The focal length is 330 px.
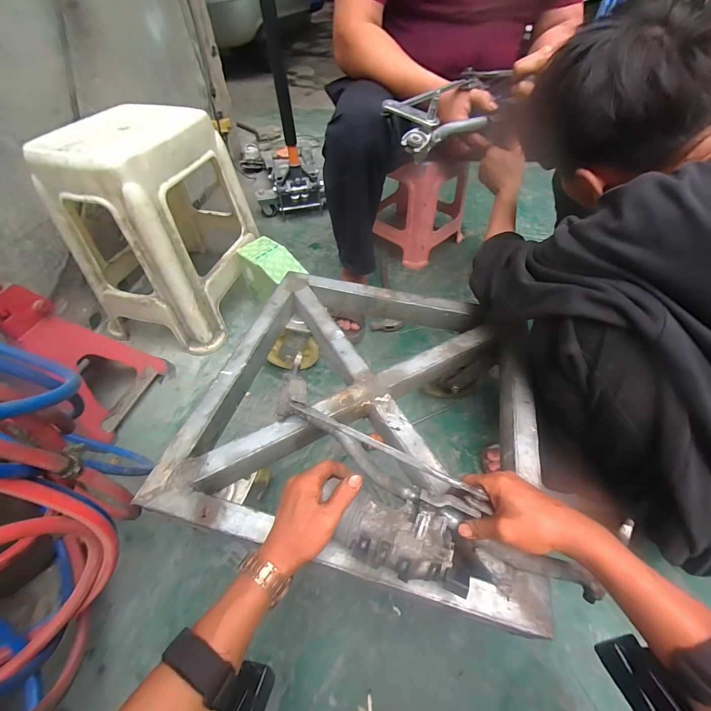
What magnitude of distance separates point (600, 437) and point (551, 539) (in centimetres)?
19.4

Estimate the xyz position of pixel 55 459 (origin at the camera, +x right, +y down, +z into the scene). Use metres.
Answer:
(-0.309, 0.107, 0.338)

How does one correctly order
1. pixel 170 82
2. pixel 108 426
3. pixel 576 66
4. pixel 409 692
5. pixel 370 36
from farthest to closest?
pixel 170 82 > pixel 108 426 > pixel 370 36 > pixel 409 692 > pixel 576 66

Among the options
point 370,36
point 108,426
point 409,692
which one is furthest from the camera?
point 108,426

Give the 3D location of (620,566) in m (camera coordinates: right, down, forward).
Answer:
(0.227, 0.181, 0.281)

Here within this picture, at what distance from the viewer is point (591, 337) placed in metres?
0.387

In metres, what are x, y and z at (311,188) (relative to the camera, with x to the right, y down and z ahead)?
(-0.165, -0.622, 1.222)

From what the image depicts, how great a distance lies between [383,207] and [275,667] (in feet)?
4.420

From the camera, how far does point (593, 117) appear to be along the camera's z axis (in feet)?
1.208

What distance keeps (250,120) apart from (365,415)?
7.775ft

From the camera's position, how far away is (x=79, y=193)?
0.648 m

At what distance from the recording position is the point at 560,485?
582 millimetres

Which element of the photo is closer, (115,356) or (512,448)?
(512,448)

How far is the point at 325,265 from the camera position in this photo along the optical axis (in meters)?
1.142

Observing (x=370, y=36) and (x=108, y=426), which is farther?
(x=108, y=426)

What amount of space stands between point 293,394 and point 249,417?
1.329ft

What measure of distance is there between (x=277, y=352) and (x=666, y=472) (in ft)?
2.300

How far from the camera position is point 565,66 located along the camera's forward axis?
37.2 centimetres

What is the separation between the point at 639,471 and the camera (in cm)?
41.3

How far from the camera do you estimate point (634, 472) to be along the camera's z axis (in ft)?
1.381

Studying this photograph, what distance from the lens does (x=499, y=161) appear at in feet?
1.995

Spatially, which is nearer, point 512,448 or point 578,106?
point 578,106

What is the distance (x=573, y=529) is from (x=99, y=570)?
53.7 cm
